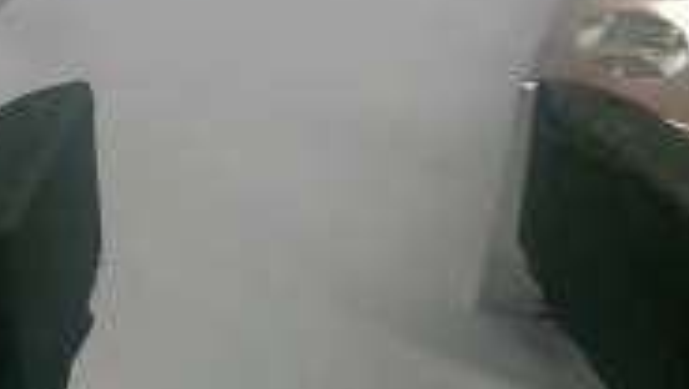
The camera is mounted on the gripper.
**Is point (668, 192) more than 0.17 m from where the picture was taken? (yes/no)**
No

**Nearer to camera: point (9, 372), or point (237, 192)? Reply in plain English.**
Comparing how far point (9, 372) and point (237, 192) are from the camera, the nearer is point (9, 372).

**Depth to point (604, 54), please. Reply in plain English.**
The scene depth at point (604, 54) is 0.149 m.

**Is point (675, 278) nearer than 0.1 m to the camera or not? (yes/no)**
Yes

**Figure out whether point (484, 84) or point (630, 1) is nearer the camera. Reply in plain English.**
Of point (630, 1) and point (484, 84), the shallower in depth is point (630, 1).

